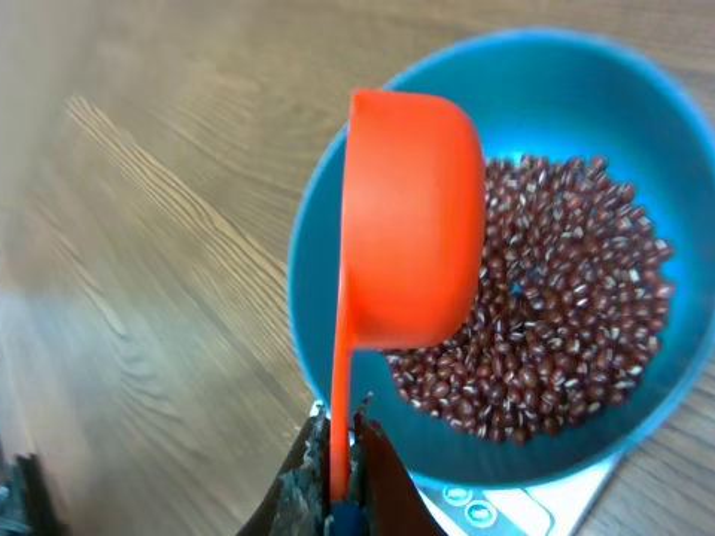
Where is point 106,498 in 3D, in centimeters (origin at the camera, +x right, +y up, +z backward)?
(-23.8, -21.9, -45.6)

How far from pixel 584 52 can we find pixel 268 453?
31.0 cm

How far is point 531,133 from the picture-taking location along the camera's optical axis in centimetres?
22.4

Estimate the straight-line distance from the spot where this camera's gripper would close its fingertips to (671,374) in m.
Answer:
0.124

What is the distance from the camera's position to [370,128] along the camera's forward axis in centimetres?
9.7

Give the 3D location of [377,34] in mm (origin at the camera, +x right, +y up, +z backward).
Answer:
(16, 184, -380)

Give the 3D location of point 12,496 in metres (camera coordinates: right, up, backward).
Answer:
(-0.363, -0.241, -0.504)

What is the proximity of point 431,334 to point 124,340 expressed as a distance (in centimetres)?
47.7

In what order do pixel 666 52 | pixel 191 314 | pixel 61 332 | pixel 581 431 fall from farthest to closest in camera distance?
pixel 61 332 > pixel 191 314 > pixel 666 52 > pixel 581 431

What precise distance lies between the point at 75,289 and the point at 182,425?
0.289m

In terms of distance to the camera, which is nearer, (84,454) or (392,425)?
(392,425)

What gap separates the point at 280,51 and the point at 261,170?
0.121 meters

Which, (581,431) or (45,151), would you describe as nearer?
(581,431)

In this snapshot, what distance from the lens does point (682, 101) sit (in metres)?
0.142

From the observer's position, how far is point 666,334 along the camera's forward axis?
17.7 centimetres

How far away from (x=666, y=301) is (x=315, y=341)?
0.467 feet

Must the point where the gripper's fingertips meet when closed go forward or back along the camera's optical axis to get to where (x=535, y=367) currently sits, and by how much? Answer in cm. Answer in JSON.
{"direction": "forward", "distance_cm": 10.2}

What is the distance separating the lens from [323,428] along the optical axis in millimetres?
85

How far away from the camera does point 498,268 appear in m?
0.223

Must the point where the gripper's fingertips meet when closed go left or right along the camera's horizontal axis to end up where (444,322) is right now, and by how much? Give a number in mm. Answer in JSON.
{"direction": "right", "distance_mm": 19}

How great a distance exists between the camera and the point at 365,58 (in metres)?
0.381

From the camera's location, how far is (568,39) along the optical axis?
16.7 centimetres

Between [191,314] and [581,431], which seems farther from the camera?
[191,314]

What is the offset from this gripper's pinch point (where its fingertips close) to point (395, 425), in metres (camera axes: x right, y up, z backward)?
(0.017, -0.032, -0.108)

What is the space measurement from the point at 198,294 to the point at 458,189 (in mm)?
385

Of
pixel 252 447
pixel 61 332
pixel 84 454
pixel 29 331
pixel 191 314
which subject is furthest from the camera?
pixel 29 331

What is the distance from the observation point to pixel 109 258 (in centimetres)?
55.8
